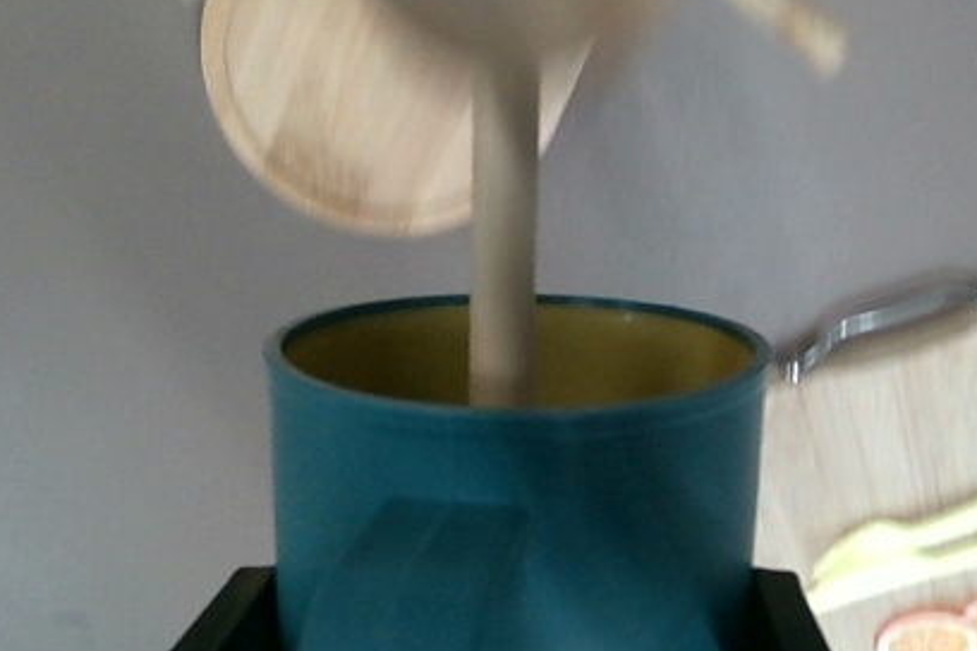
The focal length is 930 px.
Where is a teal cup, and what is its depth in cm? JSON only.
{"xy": [520, 589], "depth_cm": 11.0}
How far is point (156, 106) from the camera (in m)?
0.367
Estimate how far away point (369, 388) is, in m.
0.164
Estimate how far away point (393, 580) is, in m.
0.100
